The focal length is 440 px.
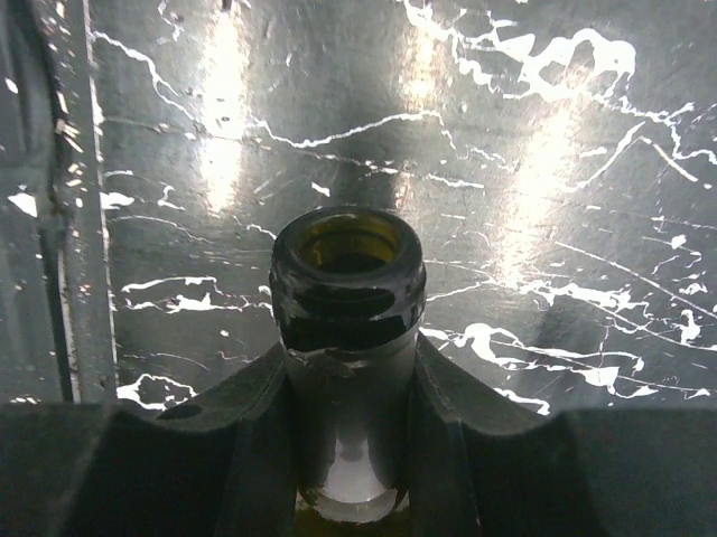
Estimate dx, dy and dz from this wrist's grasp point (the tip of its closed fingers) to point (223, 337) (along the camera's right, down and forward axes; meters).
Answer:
(-0.065, 0.012, 0.067)

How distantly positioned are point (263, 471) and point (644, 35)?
0.642 ft

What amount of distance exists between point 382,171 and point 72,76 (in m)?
0.125

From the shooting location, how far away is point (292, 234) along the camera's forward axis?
9.9 cm

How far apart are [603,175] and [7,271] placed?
0.270 m

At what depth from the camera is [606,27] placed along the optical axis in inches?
6.35

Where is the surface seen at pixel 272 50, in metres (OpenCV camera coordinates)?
(-0.032, -0.082, 0.161)

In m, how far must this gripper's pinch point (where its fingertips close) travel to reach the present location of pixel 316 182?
0.069

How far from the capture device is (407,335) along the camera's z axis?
0.319ft

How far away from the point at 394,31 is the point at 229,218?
99mm

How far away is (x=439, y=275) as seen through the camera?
205 mm

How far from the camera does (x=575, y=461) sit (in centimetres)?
3.7

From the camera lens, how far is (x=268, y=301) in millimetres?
208

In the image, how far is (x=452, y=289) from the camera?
20.9 cm

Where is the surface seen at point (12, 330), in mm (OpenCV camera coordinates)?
(-170, 28, 213)

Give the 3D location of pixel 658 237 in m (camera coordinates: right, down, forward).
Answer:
(0.138, -0.016, 0.201)

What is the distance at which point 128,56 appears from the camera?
160 mm

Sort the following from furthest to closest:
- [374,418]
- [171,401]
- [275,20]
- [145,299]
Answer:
[171,401] → [145,299] → [275,20] → [374,418]

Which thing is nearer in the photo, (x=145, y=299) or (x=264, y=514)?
(x=264, y=514)

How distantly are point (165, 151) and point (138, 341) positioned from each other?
0.318ft

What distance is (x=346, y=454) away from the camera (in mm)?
112

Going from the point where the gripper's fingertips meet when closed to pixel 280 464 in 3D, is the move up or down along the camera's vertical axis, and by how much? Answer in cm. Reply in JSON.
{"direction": "down", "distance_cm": 2.2}

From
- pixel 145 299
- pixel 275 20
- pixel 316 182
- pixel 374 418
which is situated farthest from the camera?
pixel 145 299

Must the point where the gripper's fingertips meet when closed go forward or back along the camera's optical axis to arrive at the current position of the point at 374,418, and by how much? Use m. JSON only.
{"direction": "back", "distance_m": 0.043}

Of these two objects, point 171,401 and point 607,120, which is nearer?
point 607,120
